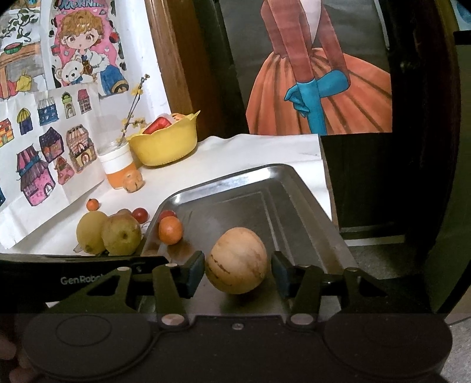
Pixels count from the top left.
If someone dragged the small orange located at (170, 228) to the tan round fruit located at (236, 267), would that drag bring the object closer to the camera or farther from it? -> closer
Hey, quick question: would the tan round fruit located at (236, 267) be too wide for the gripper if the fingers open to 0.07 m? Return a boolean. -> false
